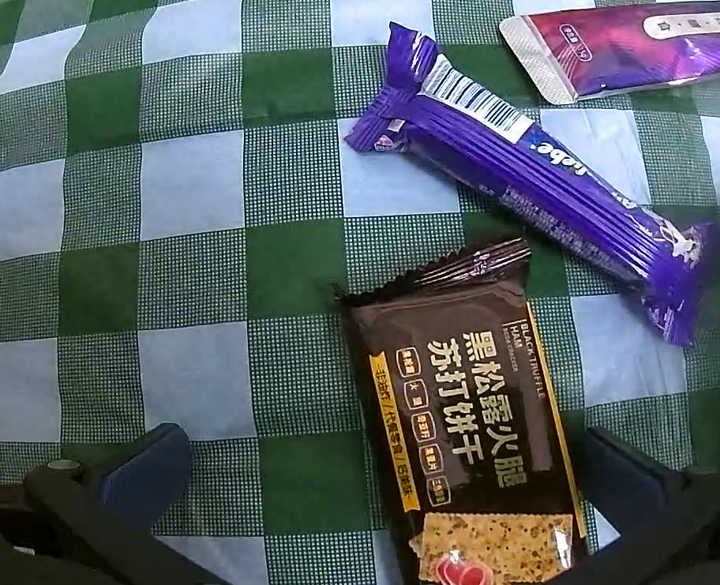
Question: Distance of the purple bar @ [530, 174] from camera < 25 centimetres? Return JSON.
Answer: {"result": true}

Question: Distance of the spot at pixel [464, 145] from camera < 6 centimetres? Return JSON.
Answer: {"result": false}

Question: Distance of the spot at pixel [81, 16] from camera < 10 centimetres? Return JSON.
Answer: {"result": false}

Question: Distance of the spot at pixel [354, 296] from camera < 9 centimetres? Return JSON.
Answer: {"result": false}

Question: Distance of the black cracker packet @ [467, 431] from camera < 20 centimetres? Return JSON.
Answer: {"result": true}

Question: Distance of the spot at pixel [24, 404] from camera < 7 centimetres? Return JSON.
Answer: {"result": false}

